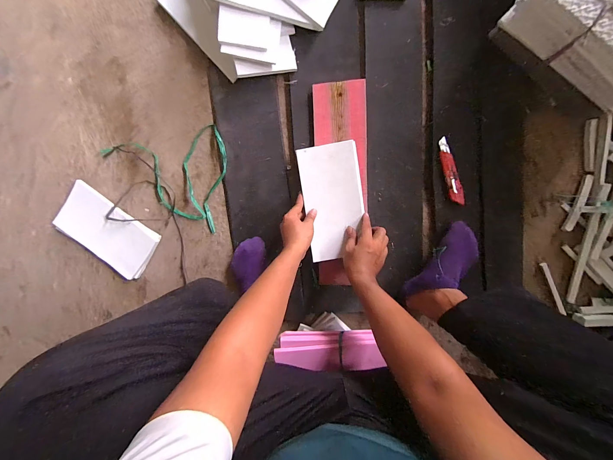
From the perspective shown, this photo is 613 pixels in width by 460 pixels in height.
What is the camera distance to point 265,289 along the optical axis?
0.46 metres

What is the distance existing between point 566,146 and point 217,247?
87.2 cm

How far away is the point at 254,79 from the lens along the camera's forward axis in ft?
2.17

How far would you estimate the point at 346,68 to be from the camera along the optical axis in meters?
0.63

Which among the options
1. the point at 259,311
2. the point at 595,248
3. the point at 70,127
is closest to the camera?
the point at 259,311

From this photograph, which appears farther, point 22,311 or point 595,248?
point 22,311

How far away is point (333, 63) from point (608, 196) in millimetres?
675

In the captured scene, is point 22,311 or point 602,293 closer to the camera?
point 602,293

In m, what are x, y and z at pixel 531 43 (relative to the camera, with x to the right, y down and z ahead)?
(0.448, -0.370, 0.537)

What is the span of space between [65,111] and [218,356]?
79.2 centimetres

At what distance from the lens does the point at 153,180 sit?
2.350ft

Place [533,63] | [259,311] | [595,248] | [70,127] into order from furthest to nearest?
[70,127], [595,248], [533,63], [259,311]

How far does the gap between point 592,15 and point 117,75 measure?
989 mm

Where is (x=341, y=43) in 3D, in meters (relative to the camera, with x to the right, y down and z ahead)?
(0.080, -0.429, 0.621)

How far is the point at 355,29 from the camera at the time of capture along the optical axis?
621 millimetres

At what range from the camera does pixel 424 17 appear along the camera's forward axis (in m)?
0.61

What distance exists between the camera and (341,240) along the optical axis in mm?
649

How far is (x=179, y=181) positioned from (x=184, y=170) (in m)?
0.03

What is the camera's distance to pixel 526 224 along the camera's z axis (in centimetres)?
63.2

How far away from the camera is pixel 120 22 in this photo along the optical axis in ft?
2.16

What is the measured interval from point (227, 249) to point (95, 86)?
0.53 m

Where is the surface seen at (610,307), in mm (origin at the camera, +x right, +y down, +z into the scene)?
(700, 179, 621)

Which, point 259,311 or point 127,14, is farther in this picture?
point 127,14
